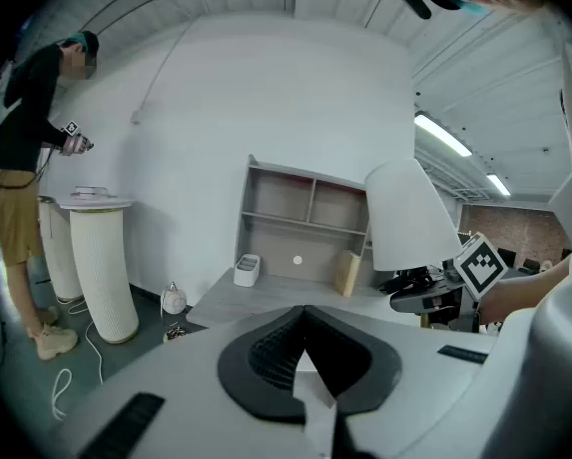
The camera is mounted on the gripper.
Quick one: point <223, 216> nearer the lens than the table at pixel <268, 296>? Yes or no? no
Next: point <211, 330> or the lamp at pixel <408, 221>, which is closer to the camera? point <211, 330>
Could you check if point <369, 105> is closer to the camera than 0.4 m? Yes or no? no
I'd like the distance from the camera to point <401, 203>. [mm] 207
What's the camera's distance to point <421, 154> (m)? 2.25
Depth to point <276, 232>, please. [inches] 33
